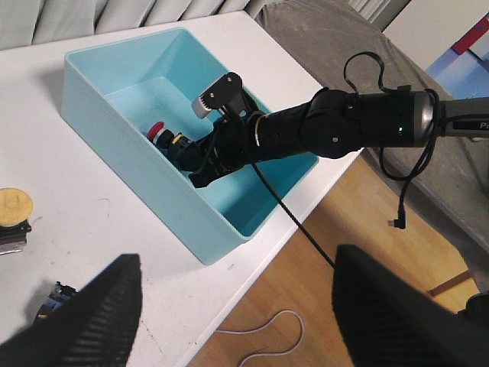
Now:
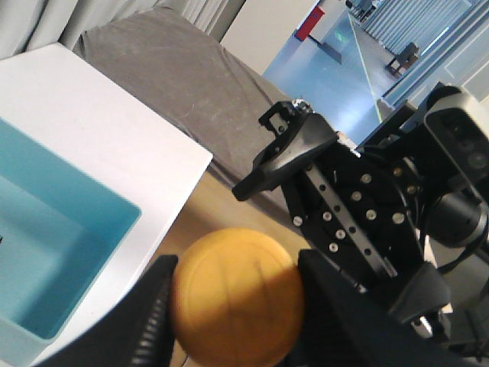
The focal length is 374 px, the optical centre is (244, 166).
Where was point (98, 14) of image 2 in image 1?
out of view
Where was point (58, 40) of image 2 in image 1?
[243, 9]
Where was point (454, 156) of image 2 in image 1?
moved
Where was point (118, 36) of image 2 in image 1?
[291, 13]
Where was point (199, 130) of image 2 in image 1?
hidden
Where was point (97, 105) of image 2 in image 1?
[273, 67]
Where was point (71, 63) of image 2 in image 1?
[252, 28]
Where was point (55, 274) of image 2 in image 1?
[234, 198]
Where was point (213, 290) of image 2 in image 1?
out of view
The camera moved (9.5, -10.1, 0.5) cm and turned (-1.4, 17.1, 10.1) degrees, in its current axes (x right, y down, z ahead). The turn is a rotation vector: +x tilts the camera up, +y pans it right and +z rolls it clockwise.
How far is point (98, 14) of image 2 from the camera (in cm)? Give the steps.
Match in image 1: out of view, so can't triangulate
Depth ≈ 105.7 cm
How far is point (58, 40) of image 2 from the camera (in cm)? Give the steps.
Match in image 1: (243, 9)
Lens distortion: small
With the camera's turn undone = (243, 9) rotated by (1.4, -17.1, -10.1) degrees = (97, 2)
Parallax in x = 97 − 58 = 39 px
Pixels from centre = 97 − 244 = -147 px
Depth = (focal length × move right − pixels from centre × move ahead) / parallax = (374 × 9.5 − (-147) × 0.5) / 39 = (3553 − (-73.5)) / 39 = 3626.5 / 39 = 93.0 cm
